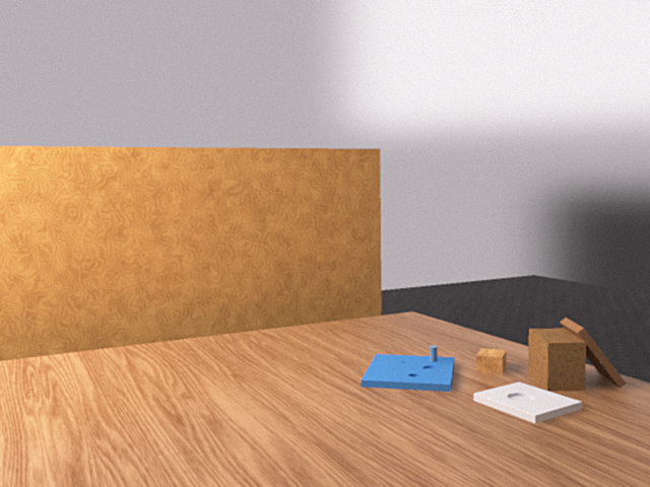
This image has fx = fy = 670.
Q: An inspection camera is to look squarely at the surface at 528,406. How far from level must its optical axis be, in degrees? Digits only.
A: 85
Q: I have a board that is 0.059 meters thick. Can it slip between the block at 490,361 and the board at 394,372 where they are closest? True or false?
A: false
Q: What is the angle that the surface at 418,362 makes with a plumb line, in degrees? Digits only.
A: 89
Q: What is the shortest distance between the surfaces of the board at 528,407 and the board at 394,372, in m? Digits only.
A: 0.040
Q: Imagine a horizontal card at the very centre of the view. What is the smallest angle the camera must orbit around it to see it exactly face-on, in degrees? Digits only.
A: 85
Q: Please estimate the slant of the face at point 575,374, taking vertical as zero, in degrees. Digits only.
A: 0
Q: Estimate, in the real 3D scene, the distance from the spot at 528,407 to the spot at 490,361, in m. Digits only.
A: 0.166
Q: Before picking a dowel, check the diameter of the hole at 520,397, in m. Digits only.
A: 0.032
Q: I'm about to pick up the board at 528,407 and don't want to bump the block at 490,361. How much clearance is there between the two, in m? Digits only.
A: 0.065
